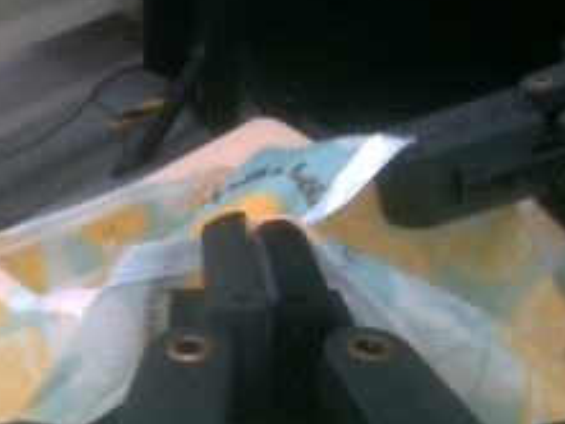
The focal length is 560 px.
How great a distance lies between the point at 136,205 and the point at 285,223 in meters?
0.115

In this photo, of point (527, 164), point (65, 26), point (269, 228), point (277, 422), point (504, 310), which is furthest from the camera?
point (65, 26)

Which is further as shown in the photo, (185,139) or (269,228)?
(185,139)

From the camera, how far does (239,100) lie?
1.565 metres

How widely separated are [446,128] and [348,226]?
35 millimetres

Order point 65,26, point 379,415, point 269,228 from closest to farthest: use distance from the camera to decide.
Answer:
point 379,415 → point 269,228 → point 65,26

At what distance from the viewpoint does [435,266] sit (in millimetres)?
172

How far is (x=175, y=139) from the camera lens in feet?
5.470

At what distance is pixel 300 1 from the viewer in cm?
122.2

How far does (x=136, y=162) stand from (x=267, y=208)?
1.485 metres

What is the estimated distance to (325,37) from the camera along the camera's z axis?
1201 mm

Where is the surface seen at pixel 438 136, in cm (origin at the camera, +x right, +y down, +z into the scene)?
(3.8, -1.9, 14.7)

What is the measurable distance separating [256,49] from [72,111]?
669 millimetres

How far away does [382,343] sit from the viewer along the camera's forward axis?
0.073m

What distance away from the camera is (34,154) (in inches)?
60.61

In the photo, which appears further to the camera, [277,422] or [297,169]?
[297,169]

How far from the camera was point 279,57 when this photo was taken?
1363 mm

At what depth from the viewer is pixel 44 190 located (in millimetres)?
1447

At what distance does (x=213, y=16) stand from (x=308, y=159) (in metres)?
1.313

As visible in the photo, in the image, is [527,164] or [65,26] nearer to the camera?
[527,164]

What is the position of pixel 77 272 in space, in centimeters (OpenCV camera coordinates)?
(-8.0, 2.3, 20.6)

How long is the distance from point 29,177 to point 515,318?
1.512m

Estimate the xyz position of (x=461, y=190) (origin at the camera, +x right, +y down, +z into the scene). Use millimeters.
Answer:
(43, -5, 146)
